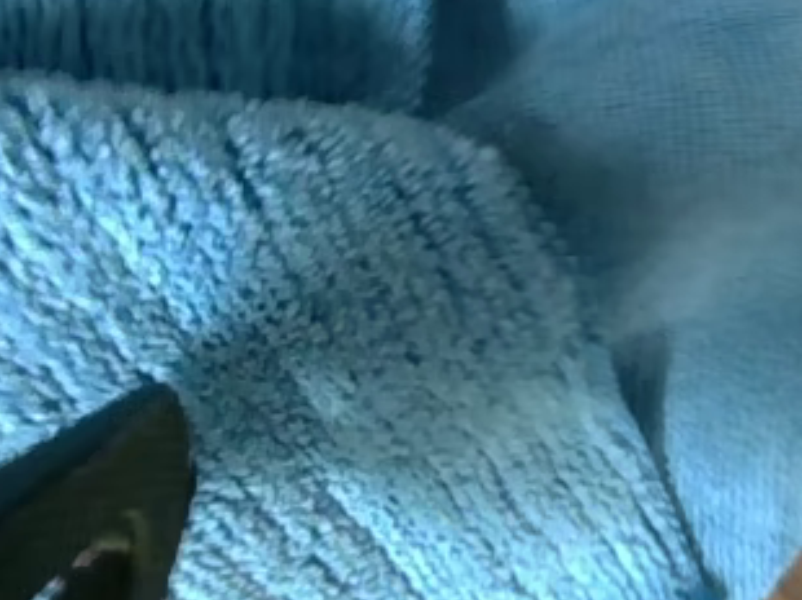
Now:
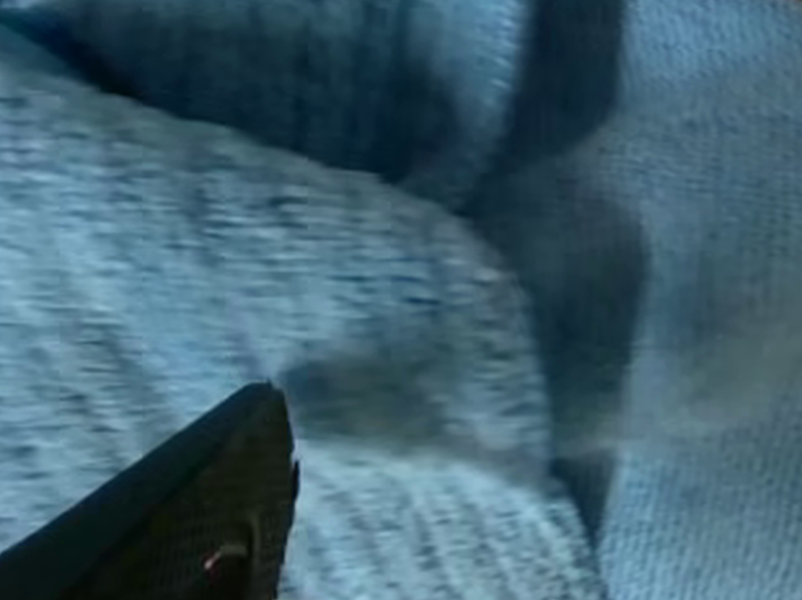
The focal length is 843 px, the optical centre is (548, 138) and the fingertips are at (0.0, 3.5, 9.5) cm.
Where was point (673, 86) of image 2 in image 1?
[575, 7]
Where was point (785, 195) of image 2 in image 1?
[705, 94]
